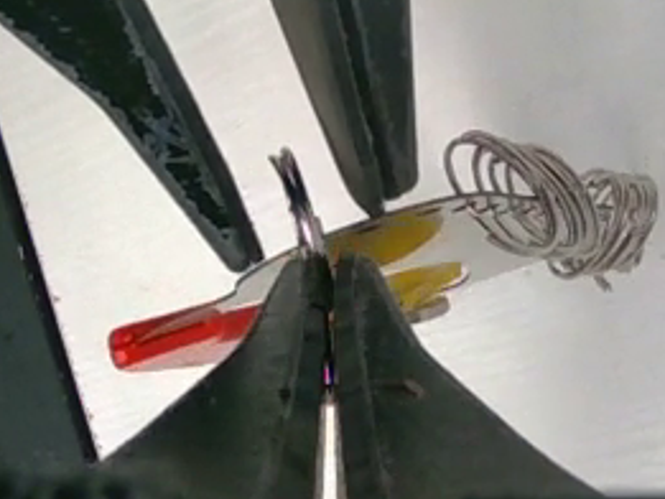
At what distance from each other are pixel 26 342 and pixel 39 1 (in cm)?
33.3

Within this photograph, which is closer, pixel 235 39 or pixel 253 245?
pixel 253 245

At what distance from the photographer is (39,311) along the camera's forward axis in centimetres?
41.7

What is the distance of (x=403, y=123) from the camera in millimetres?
139

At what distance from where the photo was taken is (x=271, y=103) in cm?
38.1

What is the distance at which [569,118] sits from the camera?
1.145ft

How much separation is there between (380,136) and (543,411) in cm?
24.0

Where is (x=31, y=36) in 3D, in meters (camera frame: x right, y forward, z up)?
(-0.030, 0.107, 0.021)

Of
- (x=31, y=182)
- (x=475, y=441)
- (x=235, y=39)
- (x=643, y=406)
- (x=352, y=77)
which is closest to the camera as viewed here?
(x=475, y=441)

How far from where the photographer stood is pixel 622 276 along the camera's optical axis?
1.142 ft

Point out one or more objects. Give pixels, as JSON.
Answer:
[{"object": "thin metal keyring", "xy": [299, 192]}]

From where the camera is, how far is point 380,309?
0.12 meters

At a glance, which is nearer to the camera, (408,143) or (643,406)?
(408,143)

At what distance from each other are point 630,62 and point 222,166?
23.6cm

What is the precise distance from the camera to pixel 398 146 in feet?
0.46

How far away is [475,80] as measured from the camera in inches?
14.07

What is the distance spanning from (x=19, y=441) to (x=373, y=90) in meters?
0.33

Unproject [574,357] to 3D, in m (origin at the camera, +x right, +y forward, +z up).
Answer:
(0.077, 0.355, -0.034)
